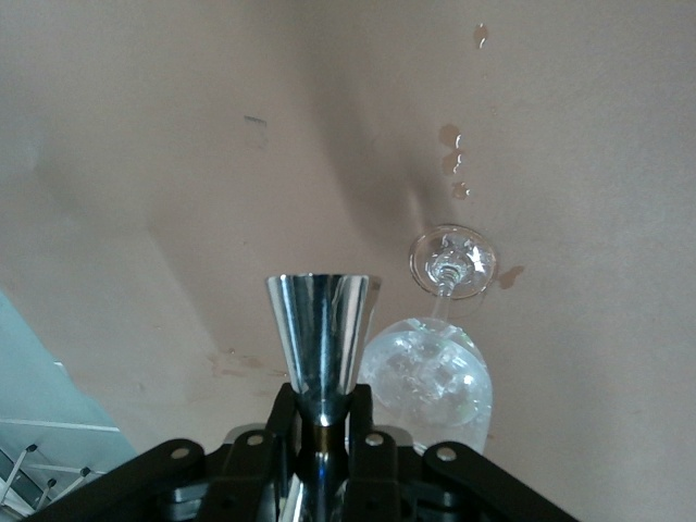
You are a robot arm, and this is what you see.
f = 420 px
Does the camera see the tabletop at 164,163 at a greater distance than the shiny steel jigger at 323,343? Answer: yes
Does the camera see the spot at pixel 673,400 at a greater distance than the spot at pixel 643,97? Answer: yes
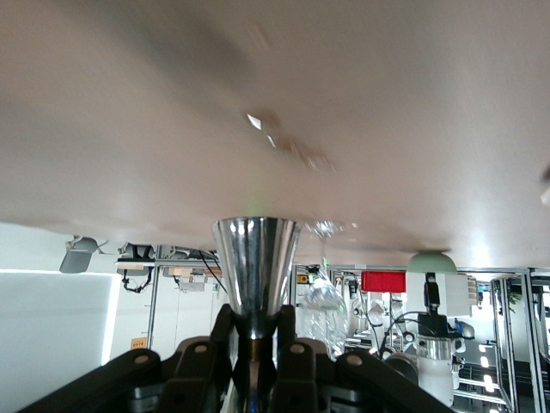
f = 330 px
Does the camera see the spot at pixel 70,399 at a greater distance than the green bowl at 430,261? Answer: no
Does the camera see the spot at pixel 51,107 at a greater distance than the shiny metal measuring cup at 255,259? Answer: yes
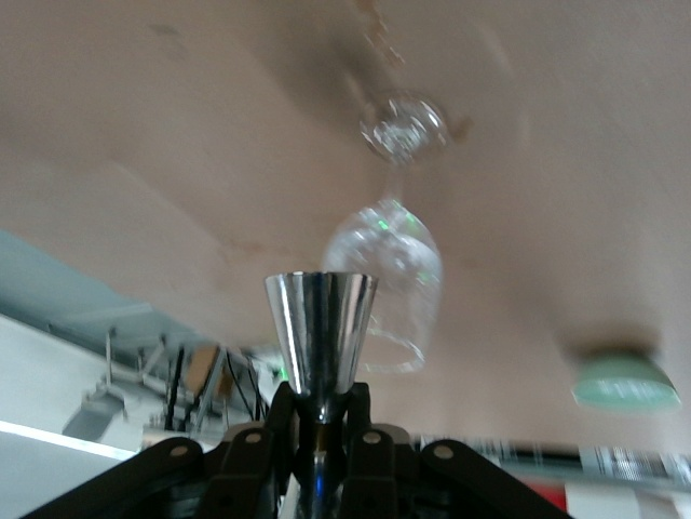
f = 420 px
Does the camera see the spot at pixel 242,57 at a greater distance than the spot at pixel 248,260? Answer: no
Does the camera see the spot at pixel 228,102 at a greater distance than the spot at pixel 491,422? Answer: no
